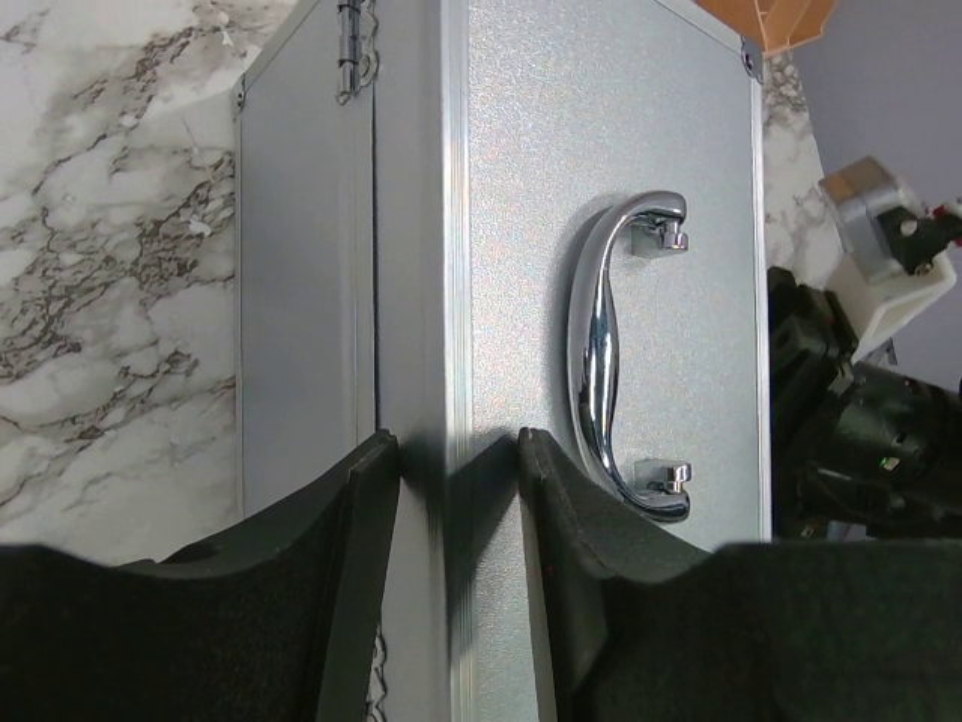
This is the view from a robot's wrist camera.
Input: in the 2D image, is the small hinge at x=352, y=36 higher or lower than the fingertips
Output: Higher.
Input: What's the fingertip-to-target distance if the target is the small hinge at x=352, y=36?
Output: 0.113 m.
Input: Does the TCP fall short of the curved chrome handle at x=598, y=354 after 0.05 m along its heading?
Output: No.
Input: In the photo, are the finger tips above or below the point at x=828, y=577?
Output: Above.
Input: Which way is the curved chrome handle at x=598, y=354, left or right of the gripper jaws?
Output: Right.
